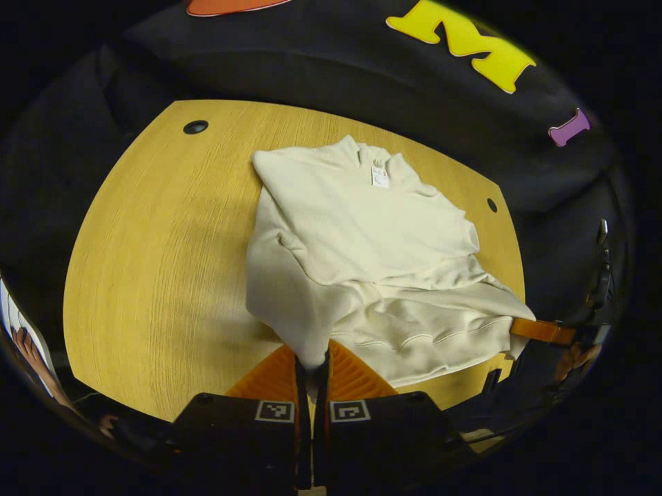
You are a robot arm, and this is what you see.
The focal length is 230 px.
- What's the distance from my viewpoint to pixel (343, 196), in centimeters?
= 27.8
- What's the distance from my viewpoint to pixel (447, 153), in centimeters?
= 49.1
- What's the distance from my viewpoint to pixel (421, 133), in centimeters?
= 43.0
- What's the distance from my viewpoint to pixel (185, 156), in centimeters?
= 25.3
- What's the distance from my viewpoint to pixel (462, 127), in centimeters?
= 38.9
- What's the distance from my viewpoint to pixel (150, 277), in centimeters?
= 18.6
